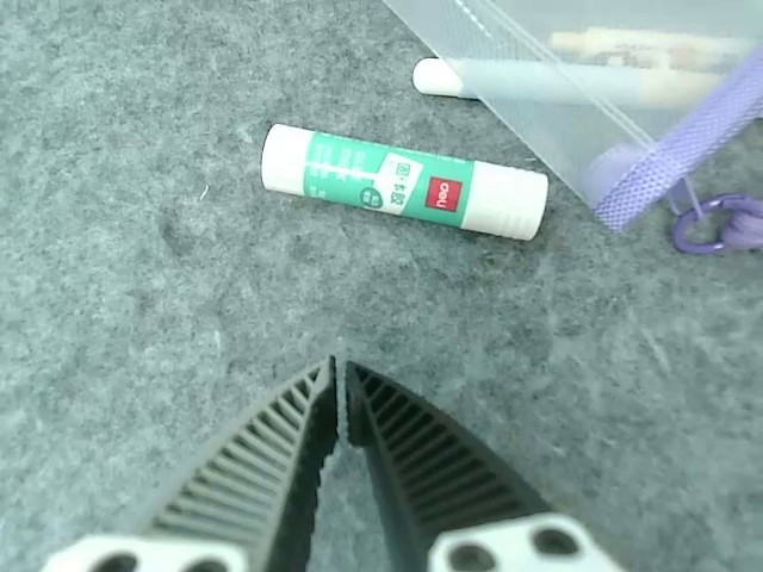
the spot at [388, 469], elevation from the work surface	0.05 m.
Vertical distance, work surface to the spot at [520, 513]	0.06 m.
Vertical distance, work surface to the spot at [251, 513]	0.06 m.
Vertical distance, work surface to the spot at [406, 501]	0.06 m.
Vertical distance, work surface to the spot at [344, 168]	0.02 m.
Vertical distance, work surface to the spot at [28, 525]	0.00 m.
